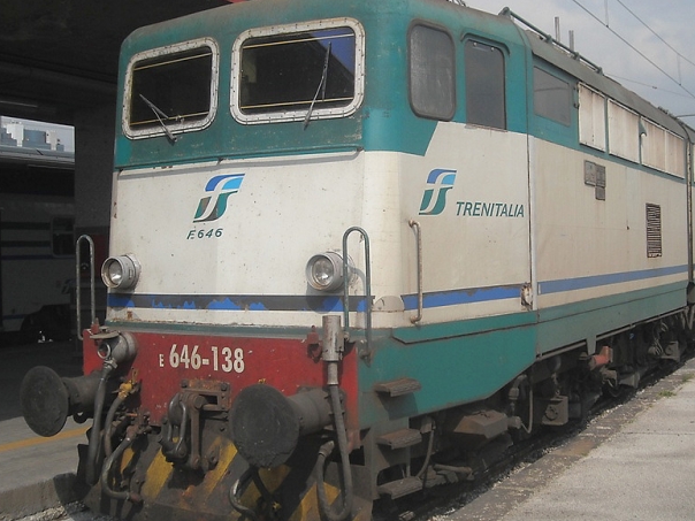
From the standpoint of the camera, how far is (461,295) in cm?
540

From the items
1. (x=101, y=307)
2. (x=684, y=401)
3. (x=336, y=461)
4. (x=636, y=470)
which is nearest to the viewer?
(x=336, y=461)

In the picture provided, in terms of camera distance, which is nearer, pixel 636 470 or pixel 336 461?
pixel 336 461

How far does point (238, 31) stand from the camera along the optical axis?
5449 millimetres

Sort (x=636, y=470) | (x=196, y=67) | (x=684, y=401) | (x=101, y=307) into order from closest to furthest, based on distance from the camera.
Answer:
1. (x=196, y=67)
2. (x=636, y=470)
3. (x=684, y=401)
4. (x=101, y=307)

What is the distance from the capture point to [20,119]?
1706 cm

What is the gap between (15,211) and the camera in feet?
56.1

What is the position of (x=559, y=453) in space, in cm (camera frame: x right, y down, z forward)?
(195, 177, 766)

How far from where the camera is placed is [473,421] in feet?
18.1

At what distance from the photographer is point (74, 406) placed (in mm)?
5302

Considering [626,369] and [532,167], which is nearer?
[532,167]

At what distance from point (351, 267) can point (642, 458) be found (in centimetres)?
378

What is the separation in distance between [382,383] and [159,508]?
5.22 ft

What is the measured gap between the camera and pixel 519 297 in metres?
5.99

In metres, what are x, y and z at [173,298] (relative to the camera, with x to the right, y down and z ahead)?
(-1.13, 0.25, 5.49)

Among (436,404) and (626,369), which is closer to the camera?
(436,404)

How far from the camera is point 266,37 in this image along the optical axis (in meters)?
5.33

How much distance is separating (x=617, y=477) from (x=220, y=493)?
331 cm

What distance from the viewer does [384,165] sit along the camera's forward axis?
4.87 m

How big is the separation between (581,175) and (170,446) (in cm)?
427

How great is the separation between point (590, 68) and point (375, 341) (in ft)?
15.5

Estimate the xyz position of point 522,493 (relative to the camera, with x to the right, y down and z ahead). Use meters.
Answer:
(1.34, 1.79, 6.41)

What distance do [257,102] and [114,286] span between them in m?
1.62
